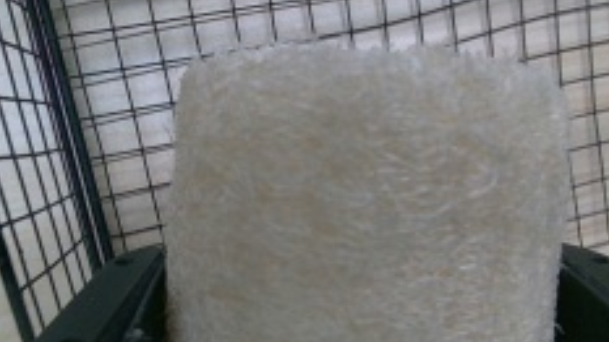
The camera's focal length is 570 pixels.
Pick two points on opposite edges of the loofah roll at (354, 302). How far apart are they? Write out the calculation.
Physical size: about 5.2 cm
Edge pixels: (171, 302), (552, 302)
Size in the image = 552 - 171 = 381 px
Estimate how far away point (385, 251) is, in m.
0.07
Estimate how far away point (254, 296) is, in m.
0.07
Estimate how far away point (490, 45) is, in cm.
20.4
